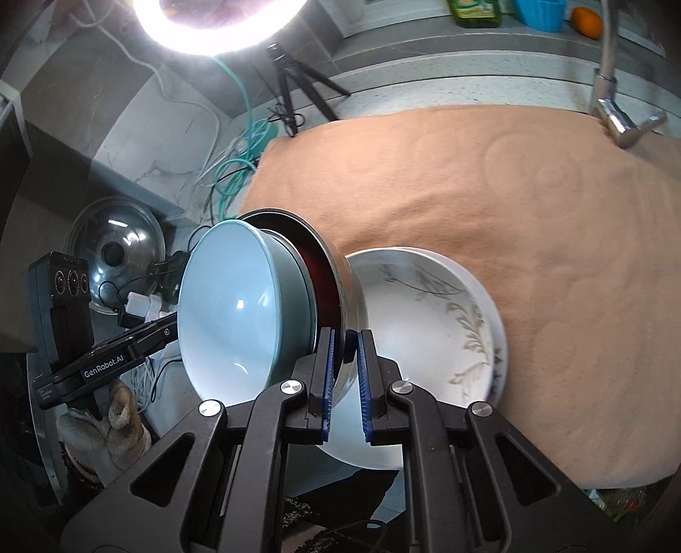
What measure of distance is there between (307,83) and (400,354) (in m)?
0.397

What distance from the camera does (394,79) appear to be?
0.389m

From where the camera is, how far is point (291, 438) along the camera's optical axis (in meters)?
0.064

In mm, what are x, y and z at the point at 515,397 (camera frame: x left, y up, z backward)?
(-147, -109, -168)

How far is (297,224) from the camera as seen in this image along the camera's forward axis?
14.2cm

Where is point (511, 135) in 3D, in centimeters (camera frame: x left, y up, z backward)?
(-20.1, 15.9, -23.3)

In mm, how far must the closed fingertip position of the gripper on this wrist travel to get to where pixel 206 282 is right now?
96

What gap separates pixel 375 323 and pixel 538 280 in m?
0.160

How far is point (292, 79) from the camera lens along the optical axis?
32.8cm

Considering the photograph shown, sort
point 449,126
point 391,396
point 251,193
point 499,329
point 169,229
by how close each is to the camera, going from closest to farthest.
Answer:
point 391,396, point 499,329, point 449,126, point 251,193, point 169,229

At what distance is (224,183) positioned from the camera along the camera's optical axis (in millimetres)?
560

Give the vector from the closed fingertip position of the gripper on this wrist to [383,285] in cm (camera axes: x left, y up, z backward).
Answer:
(-3.6, 2.3, -10.2)

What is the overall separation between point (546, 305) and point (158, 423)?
77.2 centimetres

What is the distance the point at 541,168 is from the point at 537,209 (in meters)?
0.055

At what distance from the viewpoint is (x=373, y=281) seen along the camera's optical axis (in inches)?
9.23

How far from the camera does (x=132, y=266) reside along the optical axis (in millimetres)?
506

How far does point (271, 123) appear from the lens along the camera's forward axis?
0.506m

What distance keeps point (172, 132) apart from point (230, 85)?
0.177 meters

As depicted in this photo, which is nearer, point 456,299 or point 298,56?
point 456,299

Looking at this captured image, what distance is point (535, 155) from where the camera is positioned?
213 millimetres

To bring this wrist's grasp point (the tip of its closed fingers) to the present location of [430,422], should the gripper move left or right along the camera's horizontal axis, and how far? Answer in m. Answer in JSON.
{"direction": "right", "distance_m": 0.024}

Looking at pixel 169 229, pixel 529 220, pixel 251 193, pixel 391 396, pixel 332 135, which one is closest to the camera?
pixel 391 396

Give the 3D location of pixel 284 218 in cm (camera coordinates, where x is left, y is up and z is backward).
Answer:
(3.3, 2.9, -14.6)

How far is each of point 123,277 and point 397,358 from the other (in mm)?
657

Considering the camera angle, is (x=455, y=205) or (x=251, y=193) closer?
(x=455, y=205)

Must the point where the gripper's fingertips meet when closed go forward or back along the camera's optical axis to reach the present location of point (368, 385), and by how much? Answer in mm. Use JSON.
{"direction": "back", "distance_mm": 49}

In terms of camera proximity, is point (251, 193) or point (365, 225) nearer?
point (365, 225)
